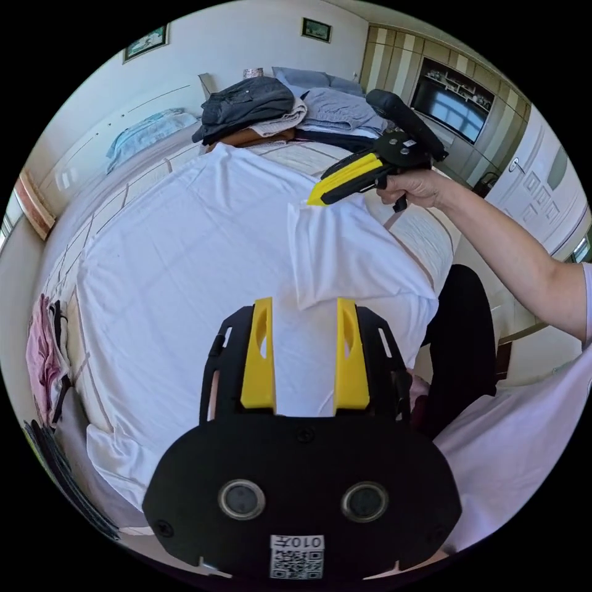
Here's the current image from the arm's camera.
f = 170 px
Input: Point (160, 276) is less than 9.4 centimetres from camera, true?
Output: No
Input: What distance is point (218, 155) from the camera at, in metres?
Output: It's roughly 0.364 metres from the lens.
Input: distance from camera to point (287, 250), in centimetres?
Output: Point (287, 250) sits about 23.8 centimetres away.
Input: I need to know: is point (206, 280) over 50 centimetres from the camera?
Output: No
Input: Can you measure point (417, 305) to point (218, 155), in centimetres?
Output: It comes to 61.7 centimetres.
